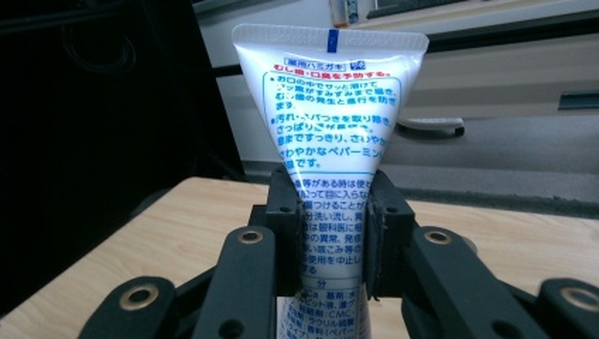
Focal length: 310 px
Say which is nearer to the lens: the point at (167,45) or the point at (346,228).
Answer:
Of the point at (167,45) and the point at (346,228), nearest the camera position is the point at (346,228).
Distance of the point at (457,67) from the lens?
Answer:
Measured from the camera, the point at (457,67) is 116.0 cm away.
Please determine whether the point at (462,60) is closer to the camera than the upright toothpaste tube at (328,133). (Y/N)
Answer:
N
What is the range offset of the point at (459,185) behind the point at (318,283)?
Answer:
The additional distance from the camera to the point at (459,185), beyond the point at (318,283), is 131.2 cm.
